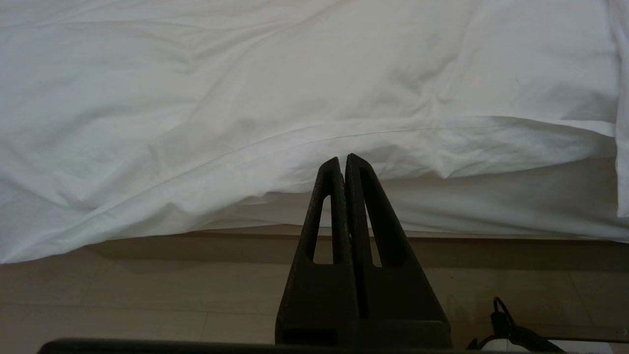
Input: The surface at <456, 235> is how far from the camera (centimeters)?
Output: 53.7 centimeters
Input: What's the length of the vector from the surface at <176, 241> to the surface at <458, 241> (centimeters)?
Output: 81.9 centimeters
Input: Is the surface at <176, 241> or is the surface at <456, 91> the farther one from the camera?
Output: The surface at <176, 241>
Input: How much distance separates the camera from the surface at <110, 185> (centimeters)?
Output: 35.5 centimeters
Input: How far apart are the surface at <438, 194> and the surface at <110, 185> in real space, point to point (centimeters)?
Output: 41.1 centimeters
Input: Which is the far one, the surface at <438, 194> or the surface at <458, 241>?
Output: The surface at <458, 241>
